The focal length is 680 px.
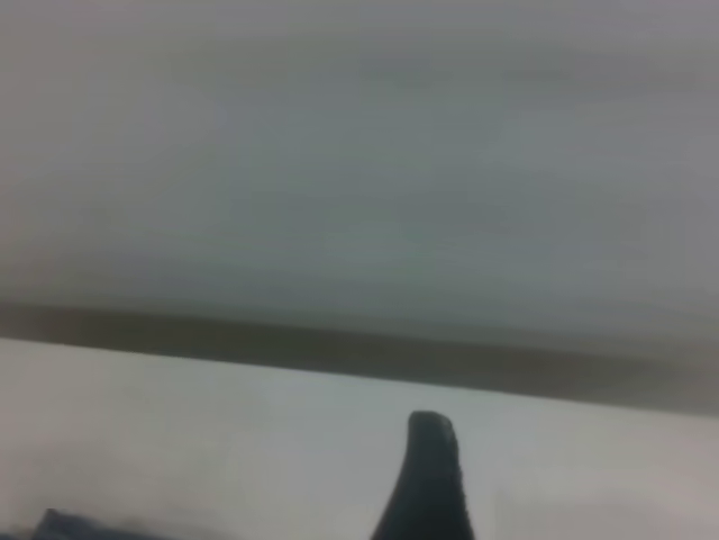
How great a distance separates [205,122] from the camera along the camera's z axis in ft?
1.48

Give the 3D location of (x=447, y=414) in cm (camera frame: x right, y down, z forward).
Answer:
(7.4, 11.0, 54.1)

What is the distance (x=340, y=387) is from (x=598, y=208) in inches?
9.51

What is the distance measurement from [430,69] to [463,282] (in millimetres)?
216

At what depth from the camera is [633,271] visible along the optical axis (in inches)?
20.32

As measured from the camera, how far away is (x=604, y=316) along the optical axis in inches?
22.28

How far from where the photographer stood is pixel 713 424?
52.1 cm

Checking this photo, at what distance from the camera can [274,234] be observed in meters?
0.54

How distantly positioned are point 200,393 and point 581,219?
1.075ft

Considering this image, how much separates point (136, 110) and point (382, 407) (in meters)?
0.29

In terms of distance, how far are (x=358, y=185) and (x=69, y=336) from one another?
0.42 metres

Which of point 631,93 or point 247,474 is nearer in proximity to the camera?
point 631,93

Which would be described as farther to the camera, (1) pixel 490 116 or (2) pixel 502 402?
(2) pixel 502 402

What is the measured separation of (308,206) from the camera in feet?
1.67

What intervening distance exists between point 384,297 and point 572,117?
9.47 inches

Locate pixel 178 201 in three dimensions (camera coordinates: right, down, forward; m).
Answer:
(-0.135, -0.057, 0.527)

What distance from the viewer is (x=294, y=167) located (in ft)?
1.56

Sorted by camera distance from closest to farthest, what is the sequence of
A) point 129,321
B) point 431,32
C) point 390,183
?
point 431,32
point 390,183
point 129,321

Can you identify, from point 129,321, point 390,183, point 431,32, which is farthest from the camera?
point 129,321

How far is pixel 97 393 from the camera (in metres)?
0.57

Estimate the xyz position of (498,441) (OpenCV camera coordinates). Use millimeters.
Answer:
(111, 127, 528)

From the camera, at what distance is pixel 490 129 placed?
16.55 inches
